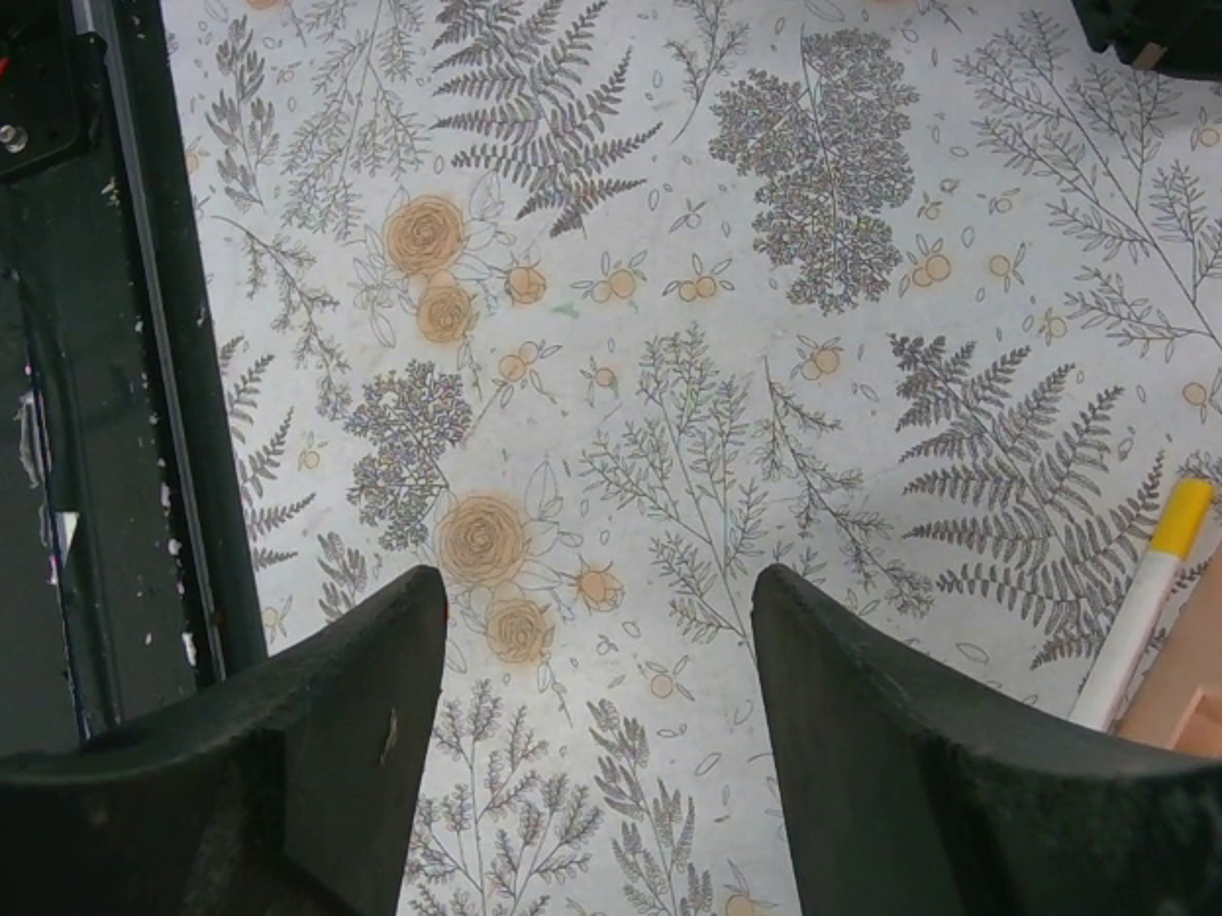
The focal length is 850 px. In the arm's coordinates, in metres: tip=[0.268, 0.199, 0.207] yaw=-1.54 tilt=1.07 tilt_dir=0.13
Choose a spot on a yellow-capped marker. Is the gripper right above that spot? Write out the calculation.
Yellow-capped marker: at (1191, 495)
Spot straight below the gripper: (695, 618)
Gap right in the picture ~ 0.185 m
Gap up in the picture ~ 0.042 m
Picture right, in the arm's axes = (cos(yaw), sin(yaw)) = (cos(-1.54), sin(-1.54)) = (0.031, -1.000)
Picture up, in the arm's axes = (-sin(yaw), cos(yaw)) = (1.000, 0.031)
Move = gap right * picture right + gap up * picture up = 0.185 * (0.031, -1.000) + 0.042 * (1.000, 0.031) = (0.048, -0.184) m
Target = tip + move = (0.268, 0.199) + (0.048, -0.184) = (0.316, 0.015) m
Length of the move = sqrt(0.048**2 + (-0.184)**2) = 0.190 m
Lined up (within 0.02 m)? 0.190 >= 0.02, so no
